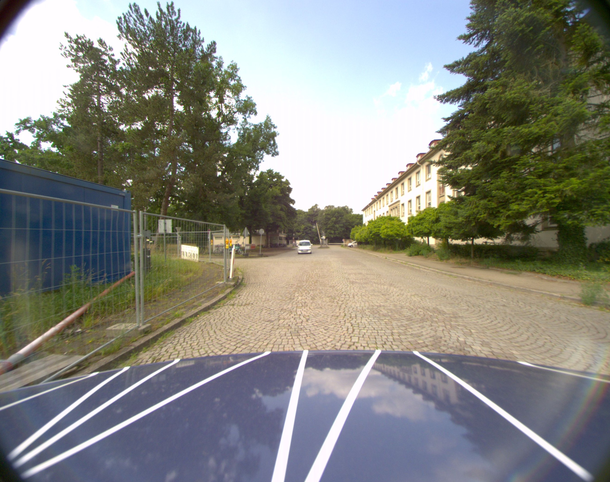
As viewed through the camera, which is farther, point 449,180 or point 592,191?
point 449,180

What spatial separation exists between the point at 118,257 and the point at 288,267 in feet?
27.4

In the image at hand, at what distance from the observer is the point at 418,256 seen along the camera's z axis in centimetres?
2061

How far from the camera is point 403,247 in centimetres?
2820

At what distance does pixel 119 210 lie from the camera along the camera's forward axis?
6476mm

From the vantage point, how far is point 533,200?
24.2 ft

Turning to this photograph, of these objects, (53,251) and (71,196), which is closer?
(53,251)

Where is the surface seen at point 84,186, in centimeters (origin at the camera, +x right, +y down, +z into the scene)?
(-575, -146, 555)

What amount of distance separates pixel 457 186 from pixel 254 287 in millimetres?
10985

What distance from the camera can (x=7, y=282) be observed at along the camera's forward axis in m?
4.16

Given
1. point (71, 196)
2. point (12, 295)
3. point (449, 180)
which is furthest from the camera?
point (449, 180)

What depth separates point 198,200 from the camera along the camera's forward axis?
25867 millimetres

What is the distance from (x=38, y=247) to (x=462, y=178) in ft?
47.0

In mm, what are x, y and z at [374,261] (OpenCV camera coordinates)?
(5705, 1512, 17919)

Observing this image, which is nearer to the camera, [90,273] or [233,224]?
[90,273]

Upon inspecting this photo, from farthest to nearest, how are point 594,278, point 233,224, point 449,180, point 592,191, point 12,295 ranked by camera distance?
point 233,224, point 449,180, point 594,278, point 592,191, point 12,295

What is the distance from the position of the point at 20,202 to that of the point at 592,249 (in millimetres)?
20530

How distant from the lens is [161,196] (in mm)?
26591

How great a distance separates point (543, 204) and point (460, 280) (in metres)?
3.94

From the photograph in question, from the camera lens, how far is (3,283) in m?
4.11

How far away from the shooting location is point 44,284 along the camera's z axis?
4.71m

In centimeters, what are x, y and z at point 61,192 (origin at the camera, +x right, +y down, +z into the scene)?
(-575, -119, 503)

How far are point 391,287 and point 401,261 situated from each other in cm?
1114
